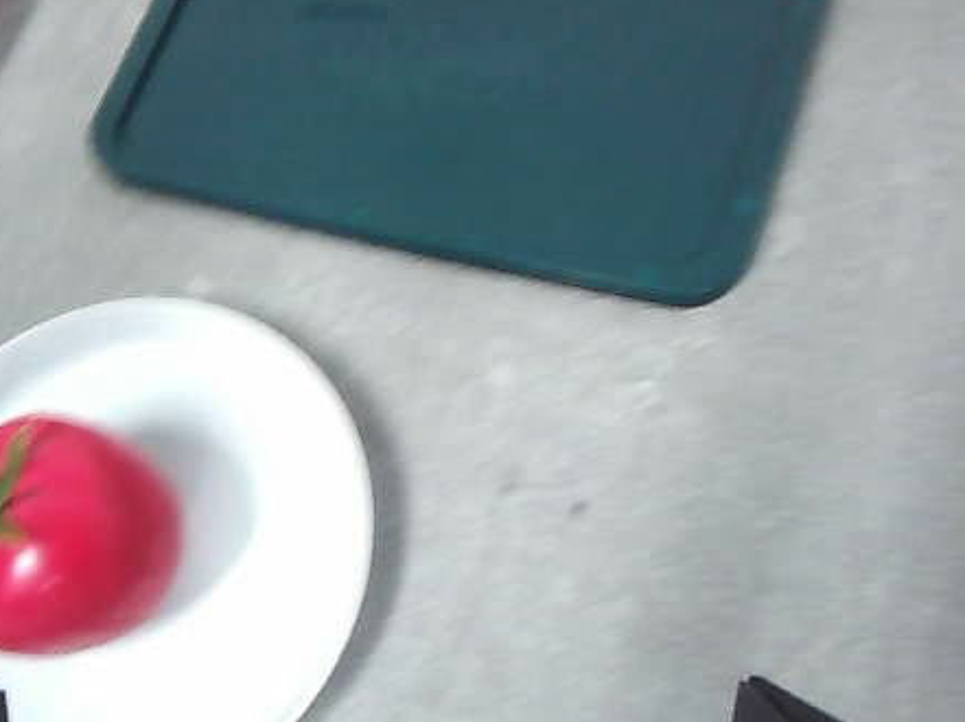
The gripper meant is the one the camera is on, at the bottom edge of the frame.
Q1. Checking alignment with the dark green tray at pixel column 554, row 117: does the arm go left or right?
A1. right

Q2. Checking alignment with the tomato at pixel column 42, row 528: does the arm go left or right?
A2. left

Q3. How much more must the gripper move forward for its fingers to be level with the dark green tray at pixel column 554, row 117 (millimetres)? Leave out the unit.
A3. 287

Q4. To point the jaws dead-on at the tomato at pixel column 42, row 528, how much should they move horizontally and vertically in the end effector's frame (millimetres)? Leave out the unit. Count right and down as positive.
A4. -96, 46

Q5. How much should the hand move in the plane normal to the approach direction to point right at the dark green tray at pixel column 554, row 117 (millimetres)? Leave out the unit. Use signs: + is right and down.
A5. 68, -64

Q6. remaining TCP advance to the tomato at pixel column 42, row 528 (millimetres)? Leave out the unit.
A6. 159

